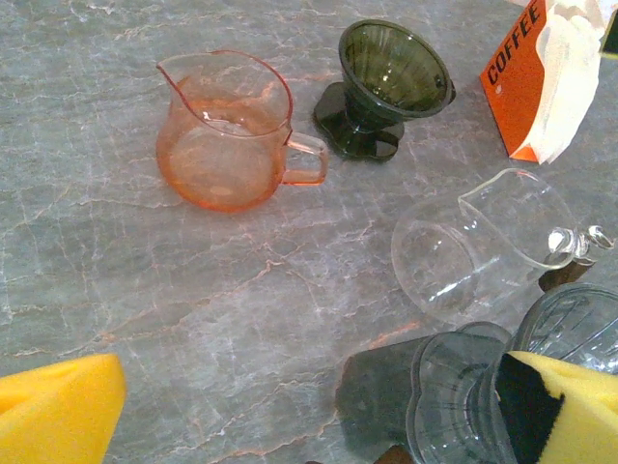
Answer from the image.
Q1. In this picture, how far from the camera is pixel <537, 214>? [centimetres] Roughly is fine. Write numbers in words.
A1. Twenty-eight centimetres.

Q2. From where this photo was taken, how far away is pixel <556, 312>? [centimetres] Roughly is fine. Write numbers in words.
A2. Sixteen centimetres.

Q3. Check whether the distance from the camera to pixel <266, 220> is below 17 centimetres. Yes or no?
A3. No.

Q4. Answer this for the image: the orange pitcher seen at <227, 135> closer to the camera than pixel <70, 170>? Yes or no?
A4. Yes.

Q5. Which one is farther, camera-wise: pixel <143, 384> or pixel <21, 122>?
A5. Pixel <21, 122>.

